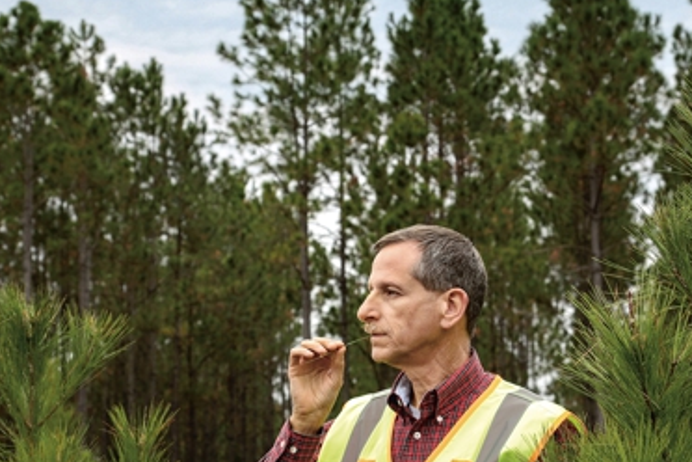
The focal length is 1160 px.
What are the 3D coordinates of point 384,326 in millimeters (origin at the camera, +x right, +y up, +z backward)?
(94, -235, -2844)

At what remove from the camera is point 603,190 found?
21.2 m

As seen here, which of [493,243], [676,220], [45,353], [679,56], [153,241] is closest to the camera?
[676,220]

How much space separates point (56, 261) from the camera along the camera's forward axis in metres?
32.4

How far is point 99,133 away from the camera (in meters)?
24.9

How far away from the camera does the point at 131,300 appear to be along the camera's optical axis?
29.2 metres

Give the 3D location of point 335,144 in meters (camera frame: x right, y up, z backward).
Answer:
(-0.19, 1.61, -21.56)

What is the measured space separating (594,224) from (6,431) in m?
17.8

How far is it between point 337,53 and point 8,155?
25.2 ft

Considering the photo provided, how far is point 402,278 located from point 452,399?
1.06 ft

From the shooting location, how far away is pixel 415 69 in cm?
2159

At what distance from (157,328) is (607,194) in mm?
12292

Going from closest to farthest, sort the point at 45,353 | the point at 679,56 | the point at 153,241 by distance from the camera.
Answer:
the point at 45,353 → the point at 679,56 → the point at 153,241

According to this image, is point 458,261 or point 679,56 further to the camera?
point 679,56

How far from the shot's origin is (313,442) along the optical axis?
2.99 meters

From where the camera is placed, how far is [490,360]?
1086 inches

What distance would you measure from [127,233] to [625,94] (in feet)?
42.4

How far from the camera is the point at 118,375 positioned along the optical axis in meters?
36.4

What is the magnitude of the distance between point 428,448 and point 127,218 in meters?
25.8

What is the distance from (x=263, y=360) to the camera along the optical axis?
131 ft

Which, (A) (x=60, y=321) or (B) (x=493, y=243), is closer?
(A) (x=60, y=321)

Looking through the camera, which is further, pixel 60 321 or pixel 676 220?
pixel 60 321

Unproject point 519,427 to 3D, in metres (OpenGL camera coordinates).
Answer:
(0.40, -0.45, -2.62)
